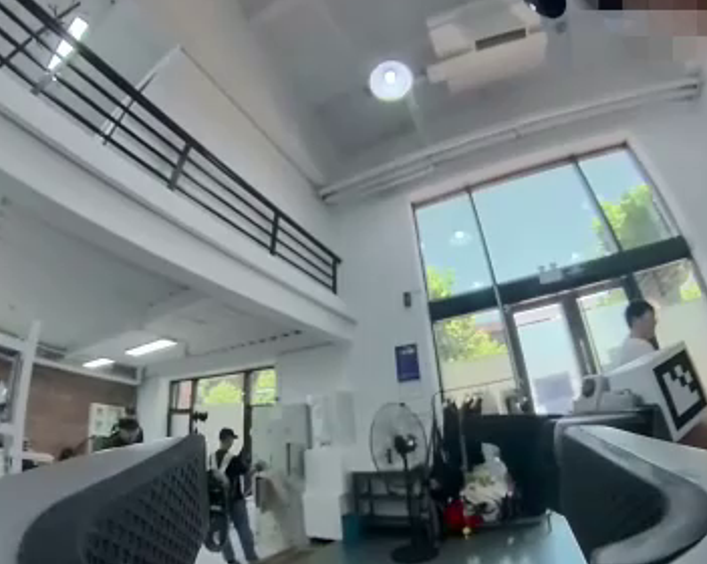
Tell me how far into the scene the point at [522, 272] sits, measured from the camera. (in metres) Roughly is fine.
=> It's roughly 3.26 metres from the lens.
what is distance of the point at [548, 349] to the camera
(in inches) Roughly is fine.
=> That's 114 inches.
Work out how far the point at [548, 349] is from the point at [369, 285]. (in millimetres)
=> Around 2343 millimetres, point to point.
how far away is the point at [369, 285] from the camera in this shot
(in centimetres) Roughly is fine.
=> I'd estimate 404 centimetres.
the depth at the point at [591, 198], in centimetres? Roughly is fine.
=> Close to 315 centimetres.
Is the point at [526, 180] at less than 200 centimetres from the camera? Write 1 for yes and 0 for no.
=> 0
